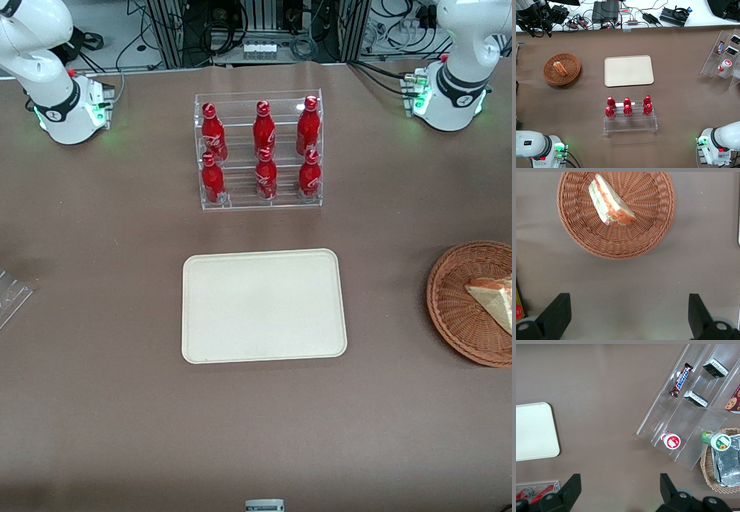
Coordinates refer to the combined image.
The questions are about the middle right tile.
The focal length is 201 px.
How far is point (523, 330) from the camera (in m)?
0.100
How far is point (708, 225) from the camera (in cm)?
57.0
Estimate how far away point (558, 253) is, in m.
0.591
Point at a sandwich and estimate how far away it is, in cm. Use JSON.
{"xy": [609, 201], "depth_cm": 44.1}
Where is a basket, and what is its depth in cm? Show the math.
Pixel: (580, 235)
Edge pixels: (557, 200), (675, 200)
Size in pixels = 675 - 557 = 118 px
True size ≈ 29.0 cm
Distance from the camera = focal length × true size / size in pixels = 201 × 29.0 / 118 = 49.4 cm
